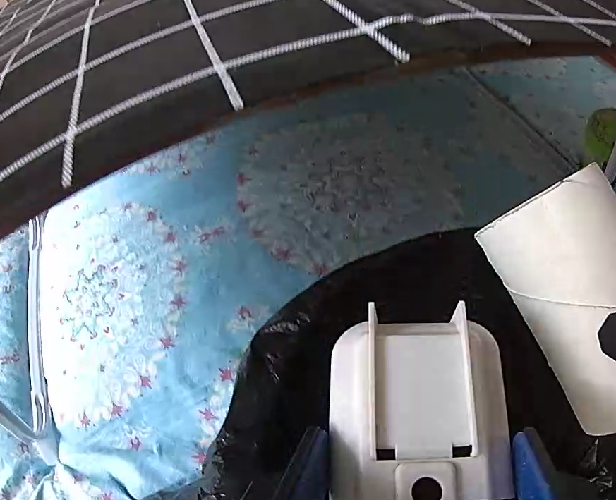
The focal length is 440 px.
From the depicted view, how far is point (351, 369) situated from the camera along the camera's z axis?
0.118 m

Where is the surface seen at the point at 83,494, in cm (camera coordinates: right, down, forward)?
(-21.7, 19.7, 30.6)

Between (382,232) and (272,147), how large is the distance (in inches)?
6.90

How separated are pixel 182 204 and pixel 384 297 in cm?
31.7

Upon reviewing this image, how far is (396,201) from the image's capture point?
16.84 inches

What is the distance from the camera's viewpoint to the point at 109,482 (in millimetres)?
312

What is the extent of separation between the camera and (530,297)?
14.7 cm

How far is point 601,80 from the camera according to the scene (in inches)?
23.63

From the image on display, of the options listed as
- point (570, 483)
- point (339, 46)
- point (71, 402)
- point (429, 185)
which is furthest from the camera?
point (429, 185)

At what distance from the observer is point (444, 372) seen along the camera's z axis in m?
0.110

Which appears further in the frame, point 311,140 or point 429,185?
point 311,140

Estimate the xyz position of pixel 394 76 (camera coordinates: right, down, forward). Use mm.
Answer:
(22, -51, 118)

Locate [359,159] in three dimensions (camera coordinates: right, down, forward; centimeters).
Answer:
(5.3, -10.0, 46.9)

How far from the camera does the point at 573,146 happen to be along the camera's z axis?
0.493 m

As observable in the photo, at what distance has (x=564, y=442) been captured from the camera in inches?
6.12

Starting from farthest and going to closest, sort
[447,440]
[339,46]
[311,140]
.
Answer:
[311,140], [339,46], [447,440]

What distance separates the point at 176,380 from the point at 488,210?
0.340m

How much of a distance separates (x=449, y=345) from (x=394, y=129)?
425 mm

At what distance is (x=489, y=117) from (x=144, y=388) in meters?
0.507

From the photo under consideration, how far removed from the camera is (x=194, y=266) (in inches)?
16.08

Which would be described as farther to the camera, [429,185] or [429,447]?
[429,185]

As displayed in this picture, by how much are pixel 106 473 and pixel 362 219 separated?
0.335 meters
